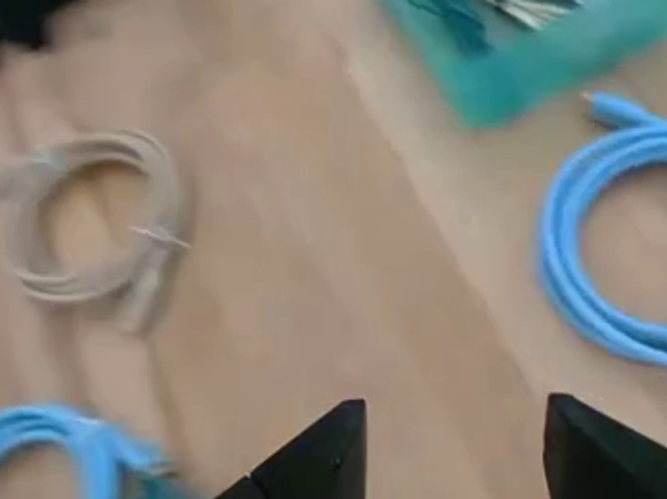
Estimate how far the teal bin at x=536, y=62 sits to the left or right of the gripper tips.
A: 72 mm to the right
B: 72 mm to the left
A

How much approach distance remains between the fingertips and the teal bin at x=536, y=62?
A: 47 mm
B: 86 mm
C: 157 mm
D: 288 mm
D

